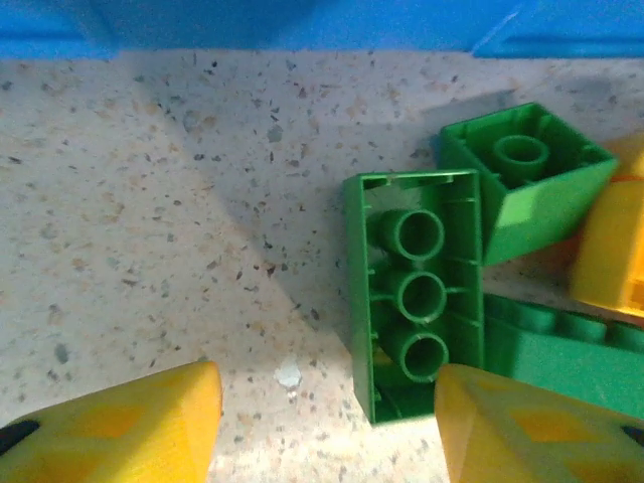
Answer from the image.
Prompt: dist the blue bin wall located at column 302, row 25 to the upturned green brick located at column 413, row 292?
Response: 0.072m

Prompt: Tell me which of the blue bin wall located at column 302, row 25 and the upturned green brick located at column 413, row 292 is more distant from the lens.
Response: the upturned green brick

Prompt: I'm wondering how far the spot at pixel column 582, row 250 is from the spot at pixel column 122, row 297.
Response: 0.128m

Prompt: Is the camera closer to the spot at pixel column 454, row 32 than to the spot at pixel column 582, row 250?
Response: yes

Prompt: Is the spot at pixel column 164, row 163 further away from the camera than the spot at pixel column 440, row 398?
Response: yes

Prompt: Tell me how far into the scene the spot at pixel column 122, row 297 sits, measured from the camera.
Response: 0.109m

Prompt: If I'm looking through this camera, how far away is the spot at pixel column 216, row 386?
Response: 0.092m

